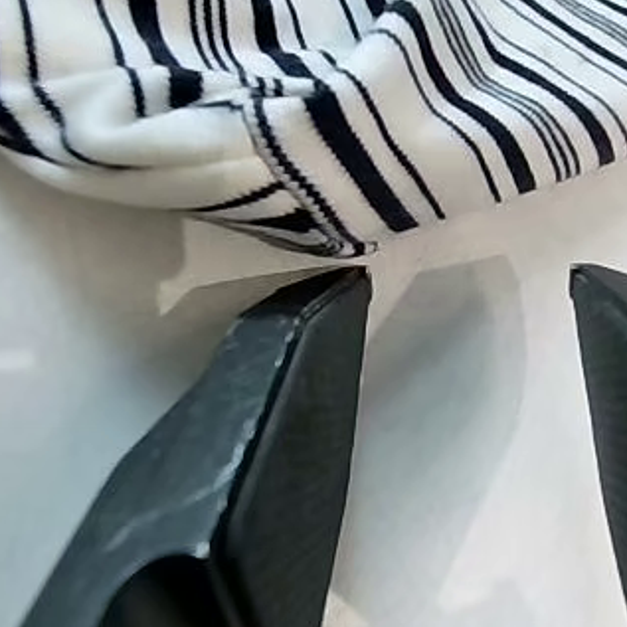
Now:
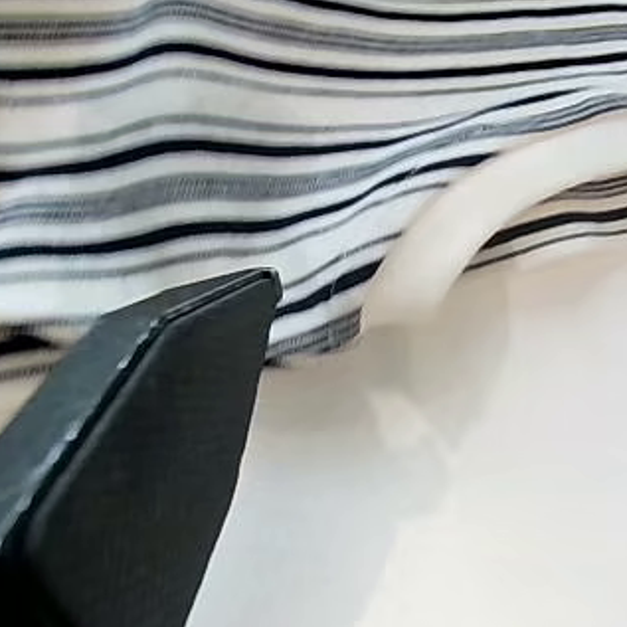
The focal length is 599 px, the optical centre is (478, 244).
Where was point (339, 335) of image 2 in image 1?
moved
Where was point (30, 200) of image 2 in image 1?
moved
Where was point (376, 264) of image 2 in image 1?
moved
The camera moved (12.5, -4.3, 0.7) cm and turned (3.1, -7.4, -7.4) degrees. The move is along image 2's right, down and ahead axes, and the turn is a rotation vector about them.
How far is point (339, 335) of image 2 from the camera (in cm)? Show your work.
Match in image 1: it moved, so can't triangulate
Depth ≈ 13.5 cm
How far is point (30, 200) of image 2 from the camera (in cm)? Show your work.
Match in image 1: it moved, so can't triangulate
Depth ≈ 11.9 cm
